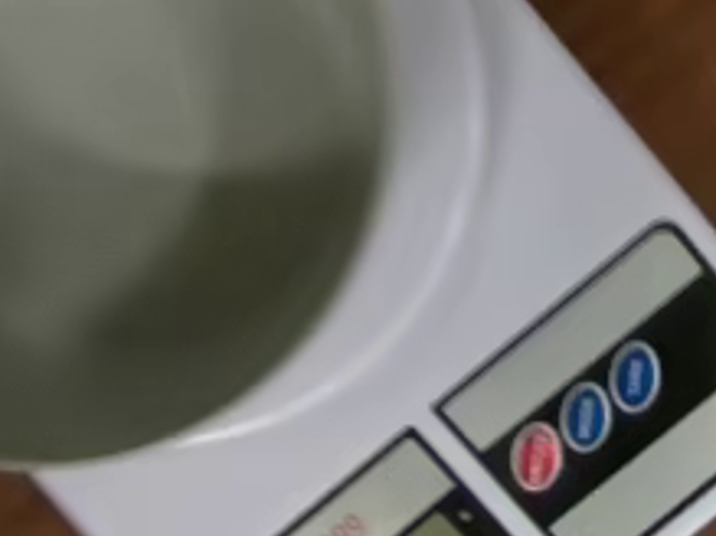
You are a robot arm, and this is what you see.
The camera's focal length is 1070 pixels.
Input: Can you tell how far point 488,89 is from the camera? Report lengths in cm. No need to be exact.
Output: 23
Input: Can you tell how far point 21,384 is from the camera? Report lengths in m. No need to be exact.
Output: 0.22
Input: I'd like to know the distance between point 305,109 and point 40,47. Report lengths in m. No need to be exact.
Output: 0.06
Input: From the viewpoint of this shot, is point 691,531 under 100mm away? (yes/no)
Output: No
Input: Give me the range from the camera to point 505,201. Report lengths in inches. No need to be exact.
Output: 9
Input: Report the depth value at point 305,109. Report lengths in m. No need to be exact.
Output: 0.22
